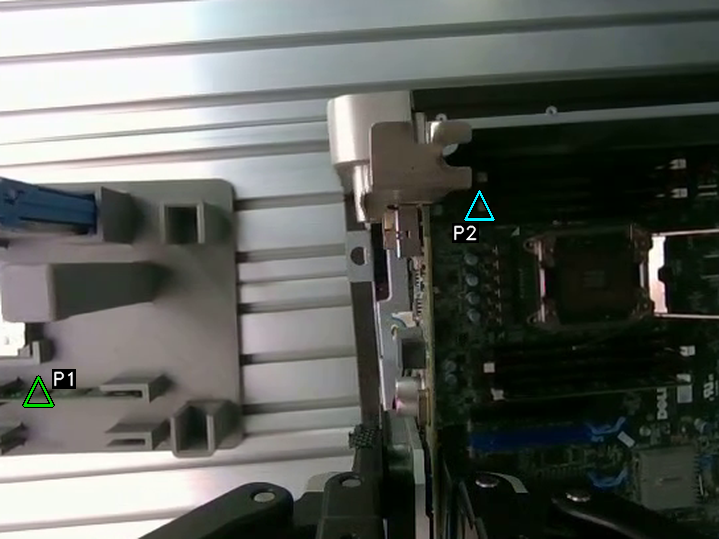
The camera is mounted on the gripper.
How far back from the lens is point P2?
0.369 m

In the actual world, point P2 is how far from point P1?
0.354 m

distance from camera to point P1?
0.394 m

